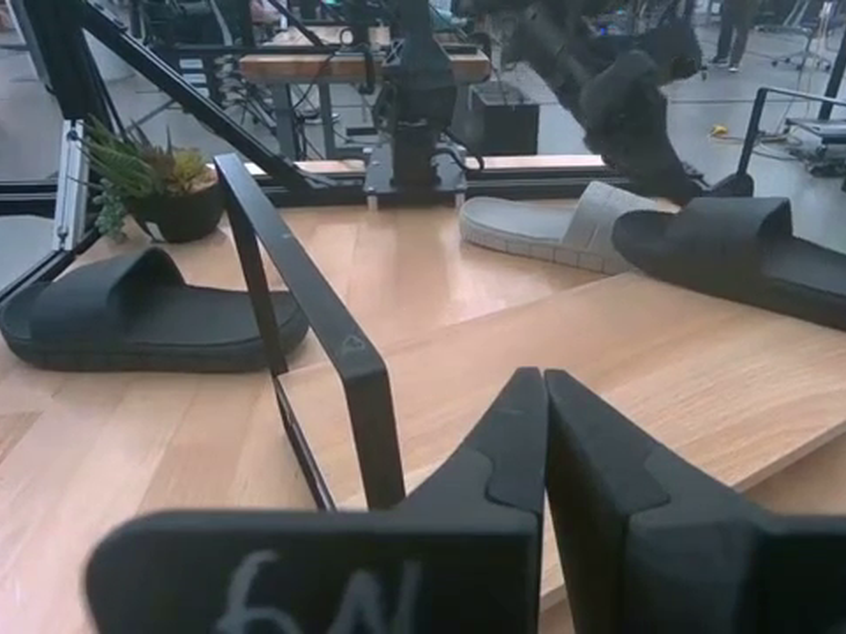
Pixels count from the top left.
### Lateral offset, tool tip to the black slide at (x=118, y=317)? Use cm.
Left 27.1 cm.

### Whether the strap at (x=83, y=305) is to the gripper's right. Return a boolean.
False

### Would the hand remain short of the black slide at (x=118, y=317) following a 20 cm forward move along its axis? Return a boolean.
True

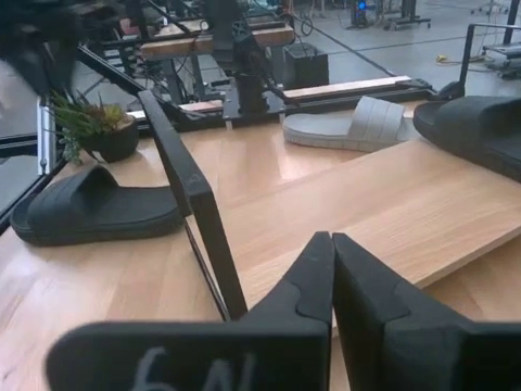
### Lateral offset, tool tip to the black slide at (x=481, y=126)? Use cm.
Right 18.6 cm.

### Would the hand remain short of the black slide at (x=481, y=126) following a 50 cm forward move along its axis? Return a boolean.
False

